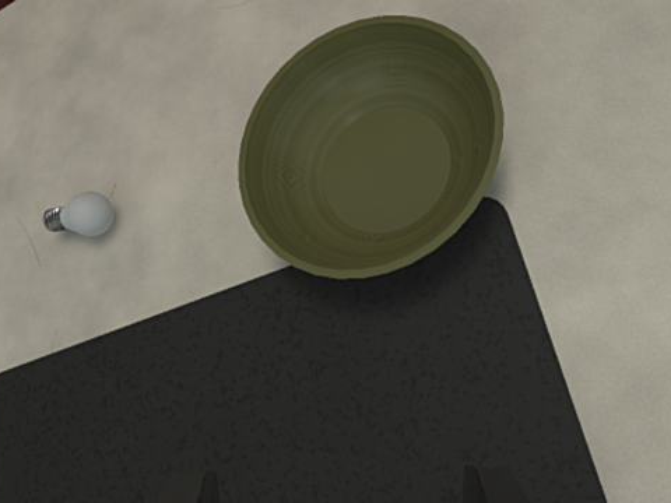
The bowl at 371,147 — depth in cm? 27.6
Less than 17 cm from the camera: is that where the bulb at 81,215 is? Write 1 for yes and 0 for no. 0
How far is the bulb at 81,215 to the bowl at 371,147 in cm? 14.1
Need depth of the point at 81,48 from the camera. I need it in cm. 37.4
distance camera the point at 554,108
I need it in cm. 25.4
